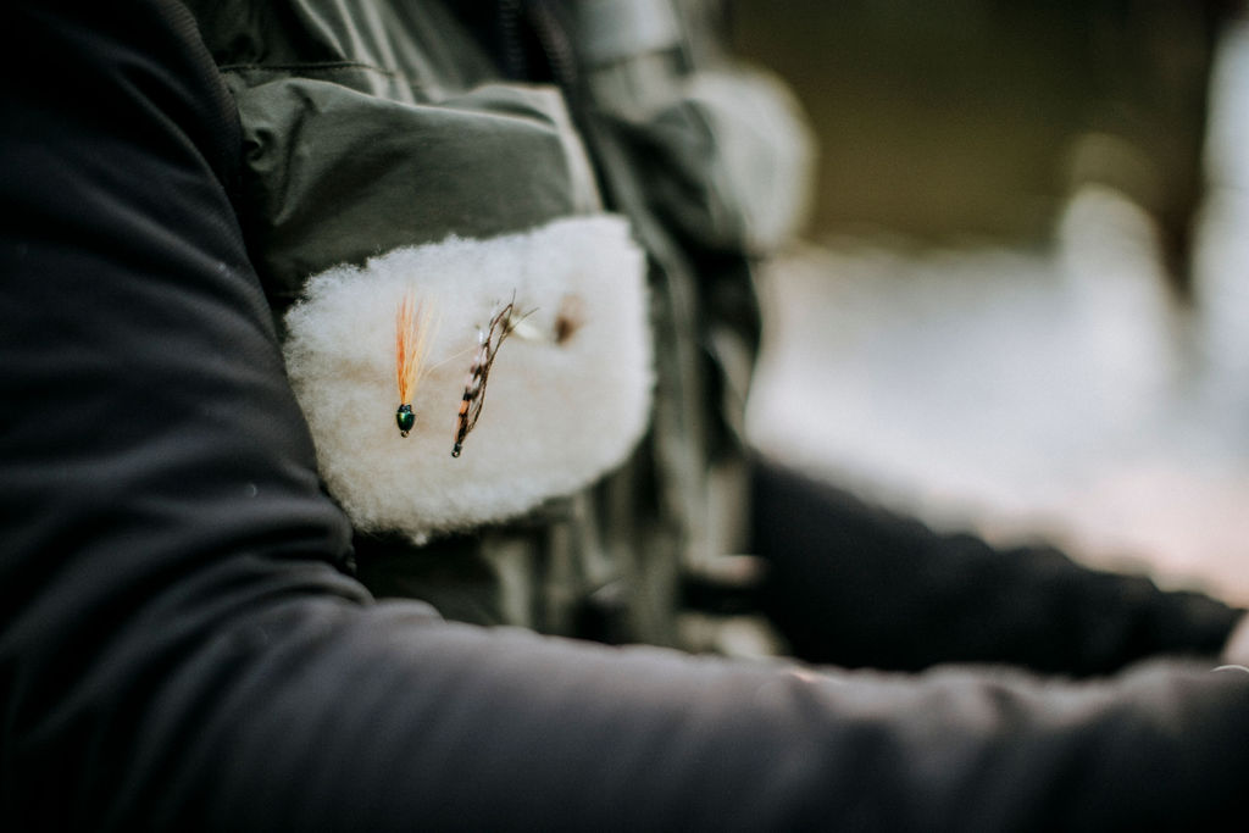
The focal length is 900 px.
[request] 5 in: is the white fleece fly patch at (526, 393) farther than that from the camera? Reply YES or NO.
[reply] YES
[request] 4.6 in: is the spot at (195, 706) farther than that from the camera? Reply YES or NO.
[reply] YES
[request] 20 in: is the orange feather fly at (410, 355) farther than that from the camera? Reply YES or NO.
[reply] NO
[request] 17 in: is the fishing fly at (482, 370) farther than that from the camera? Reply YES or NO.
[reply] NO
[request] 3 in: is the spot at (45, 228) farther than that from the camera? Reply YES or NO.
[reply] YES
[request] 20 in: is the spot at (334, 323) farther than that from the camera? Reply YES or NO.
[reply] NO
